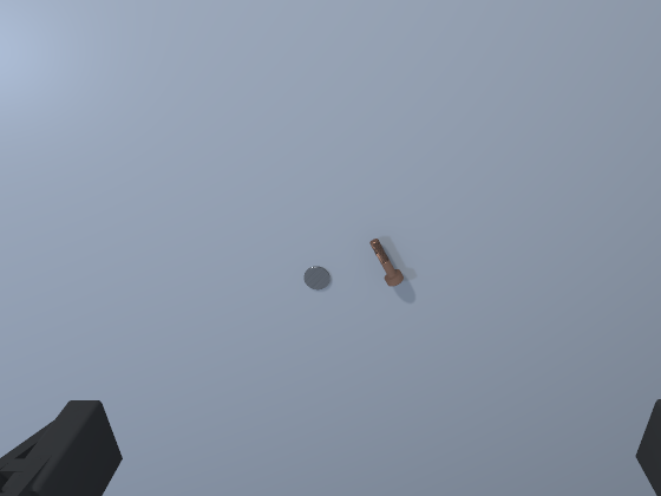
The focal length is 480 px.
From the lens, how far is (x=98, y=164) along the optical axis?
390 mm

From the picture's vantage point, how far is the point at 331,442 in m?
0.504

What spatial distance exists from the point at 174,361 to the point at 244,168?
20.7 cm

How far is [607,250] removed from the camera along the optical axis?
38.3 centimetres

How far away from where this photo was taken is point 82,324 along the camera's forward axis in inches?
18.07

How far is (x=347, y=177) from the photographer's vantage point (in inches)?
14.80

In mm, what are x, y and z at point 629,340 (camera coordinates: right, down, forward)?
(282, 87, 420)

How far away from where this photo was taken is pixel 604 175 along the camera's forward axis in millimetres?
355

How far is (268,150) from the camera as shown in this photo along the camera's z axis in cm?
37.2

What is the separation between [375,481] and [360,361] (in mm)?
168

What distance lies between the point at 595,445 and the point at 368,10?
47.9cm

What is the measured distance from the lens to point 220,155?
37.8 cm

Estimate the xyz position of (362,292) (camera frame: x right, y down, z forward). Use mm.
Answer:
(30, 39, 421)
